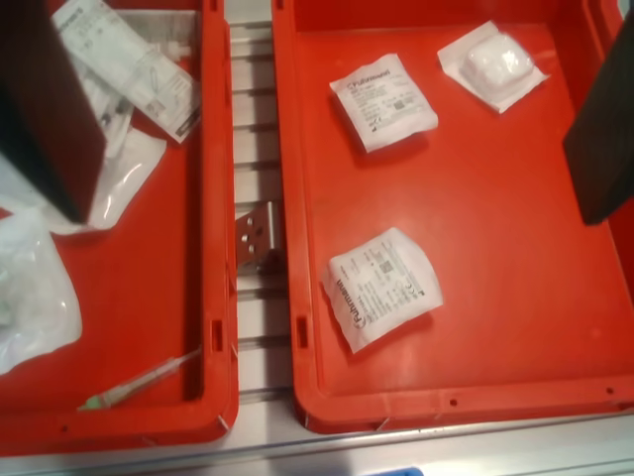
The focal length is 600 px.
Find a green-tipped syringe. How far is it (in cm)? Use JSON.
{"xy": [140, 383], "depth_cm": 45.0}
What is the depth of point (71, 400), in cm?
44.7
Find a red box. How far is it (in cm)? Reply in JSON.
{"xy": [457, 402], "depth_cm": 38.2}
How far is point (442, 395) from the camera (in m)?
0.38
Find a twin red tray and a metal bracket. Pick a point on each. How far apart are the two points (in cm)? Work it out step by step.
Twin red tray: at (119, 422), depth ≈ 36.9 cm
Metal bracket: at (258, 236), depth ≈ 47.5 cm
Gap in the image plane ≈ 13.4 cm
Depth gap = 47.5 − 36.9 = 10.6 cm
Straight-line distance = √(gap in the image plane² + depth gap²) = √(13.4² + 10.6²) = 17.1 cm
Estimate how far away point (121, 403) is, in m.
0.44
